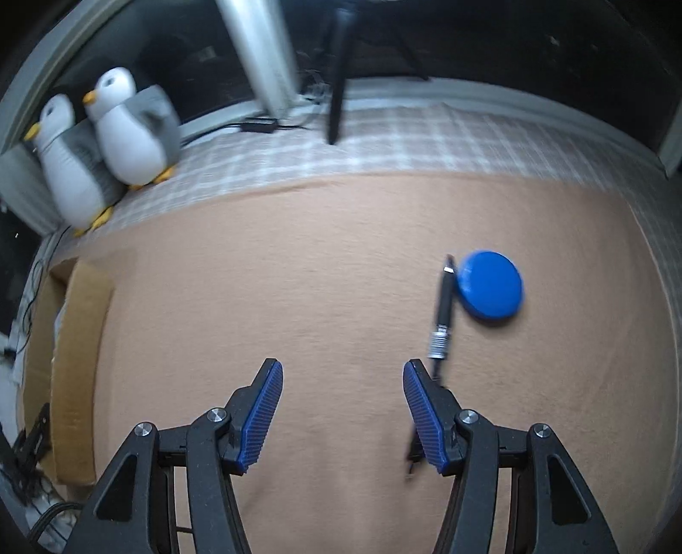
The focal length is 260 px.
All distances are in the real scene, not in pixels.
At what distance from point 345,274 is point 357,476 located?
142mm

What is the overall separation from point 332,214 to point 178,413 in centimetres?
21.3

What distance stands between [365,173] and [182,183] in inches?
9.66

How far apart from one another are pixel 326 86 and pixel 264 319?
33.8 cm

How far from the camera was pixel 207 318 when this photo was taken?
0.195m

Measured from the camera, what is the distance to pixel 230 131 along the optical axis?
0.336 metres

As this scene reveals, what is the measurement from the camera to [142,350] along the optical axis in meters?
0.192

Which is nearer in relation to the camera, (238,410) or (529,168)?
(238,410)

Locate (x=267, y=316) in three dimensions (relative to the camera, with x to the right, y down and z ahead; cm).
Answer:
(-5.5, 2.9, 18.8)

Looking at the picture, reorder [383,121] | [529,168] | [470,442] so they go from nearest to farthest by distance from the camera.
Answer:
[470,442] < [529,168] < [383,121]

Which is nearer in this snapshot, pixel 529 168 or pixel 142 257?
pixel 529 168

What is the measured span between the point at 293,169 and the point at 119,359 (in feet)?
0.903

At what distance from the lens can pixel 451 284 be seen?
0.168 metres

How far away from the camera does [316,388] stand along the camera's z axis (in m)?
0.160

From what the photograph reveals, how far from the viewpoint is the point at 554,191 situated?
205 mm

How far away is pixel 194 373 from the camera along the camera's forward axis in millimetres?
176

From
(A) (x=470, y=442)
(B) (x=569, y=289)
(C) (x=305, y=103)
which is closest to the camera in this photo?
(A) (x=470, y=442)

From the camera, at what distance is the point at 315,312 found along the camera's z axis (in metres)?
0.184

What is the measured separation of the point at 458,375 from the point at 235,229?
0.725ft

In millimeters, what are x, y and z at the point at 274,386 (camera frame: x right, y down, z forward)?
(-27, 43, 96)

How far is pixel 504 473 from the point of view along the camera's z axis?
113 millimetres

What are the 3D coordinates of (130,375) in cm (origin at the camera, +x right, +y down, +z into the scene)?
(-20.7, 9.2, 18.2)

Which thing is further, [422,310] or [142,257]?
[142,257]
